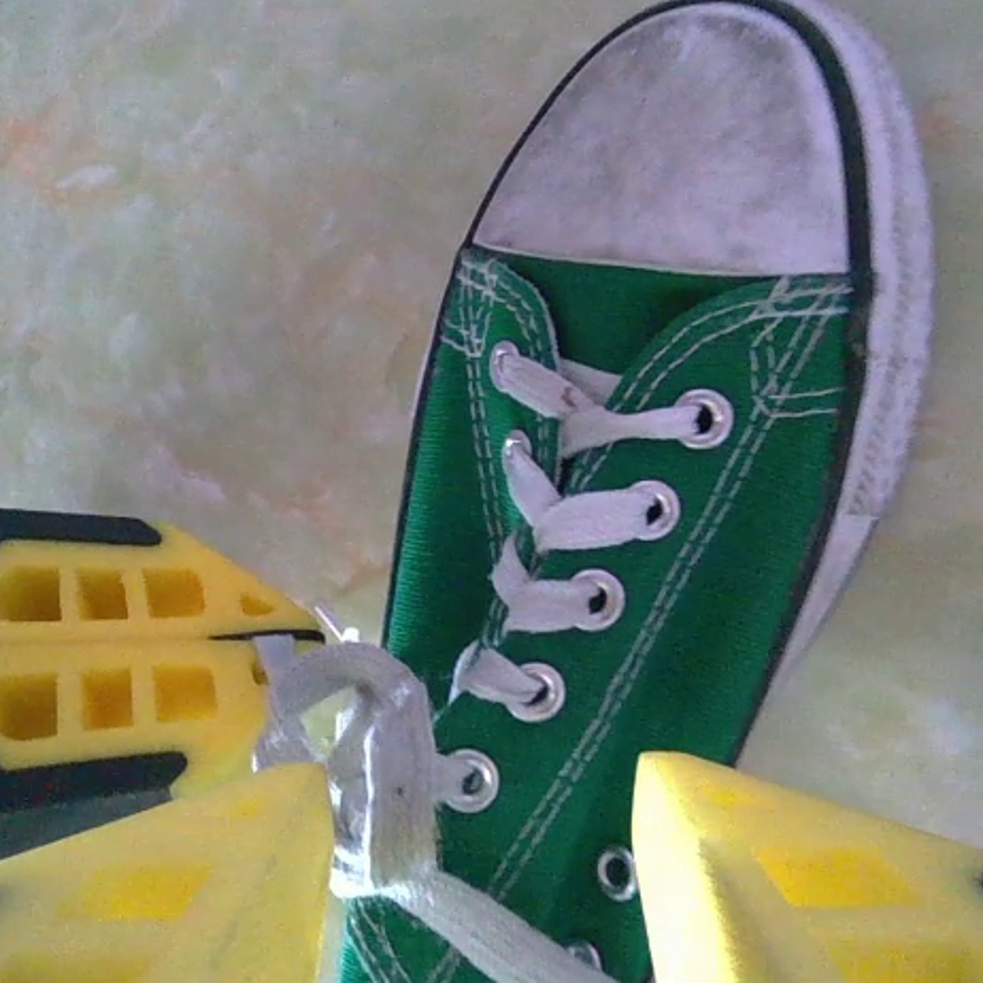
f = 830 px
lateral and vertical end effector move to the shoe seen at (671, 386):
right 3.1 cm / up 2.9 cm
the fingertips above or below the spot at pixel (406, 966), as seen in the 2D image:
above
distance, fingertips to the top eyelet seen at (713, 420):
7.0 cm
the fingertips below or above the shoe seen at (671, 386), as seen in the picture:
below
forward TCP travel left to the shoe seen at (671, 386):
5.7 cm
